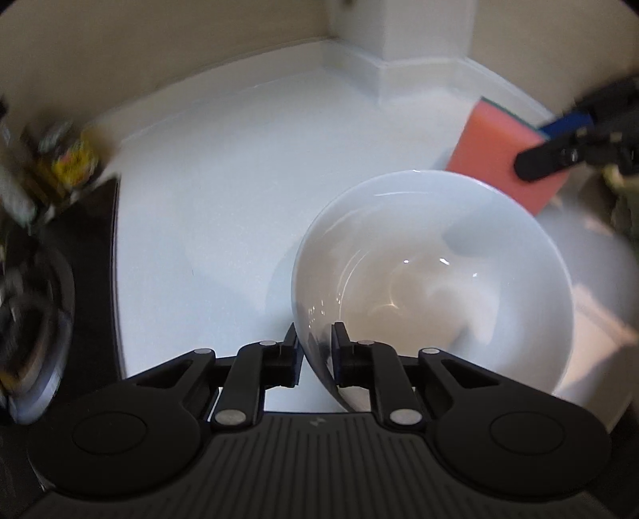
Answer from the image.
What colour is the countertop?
White
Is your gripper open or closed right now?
It's nearly closed, with only a small gap between the fingertips at the bowl's rim.
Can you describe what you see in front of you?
I'm looking down at a kitchen counter in a corner, with a shiny, rounded dish right at my gripper. Part of a dark stove is on the left with some bottles or jars behind it, and on the right a black gripper-like tool is holding a pinkish sponge.
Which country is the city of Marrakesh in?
Marrakesh is in Morocco.
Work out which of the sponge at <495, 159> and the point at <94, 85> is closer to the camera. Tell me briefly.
Looks like the sponge at <495, 159>.
